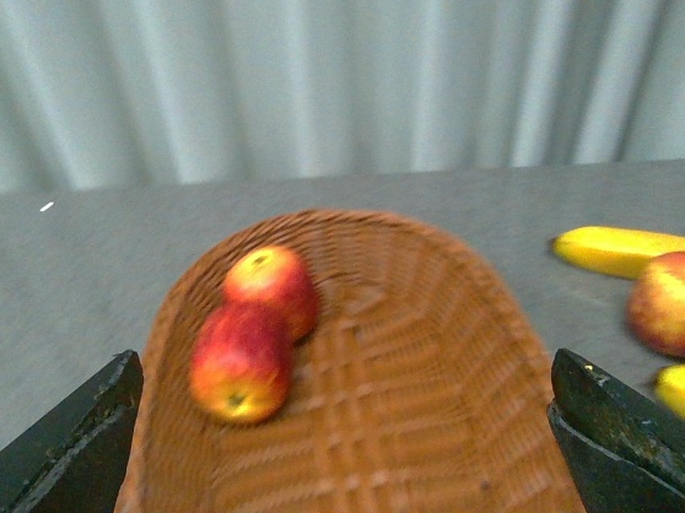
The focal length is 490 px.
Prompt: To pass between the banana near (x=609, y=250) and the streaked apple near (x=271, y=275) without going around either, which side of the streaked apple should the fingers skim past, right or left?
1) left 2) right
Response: 2)

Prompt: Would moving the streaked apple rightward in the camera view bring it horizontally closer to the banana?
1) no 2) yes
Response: 2)

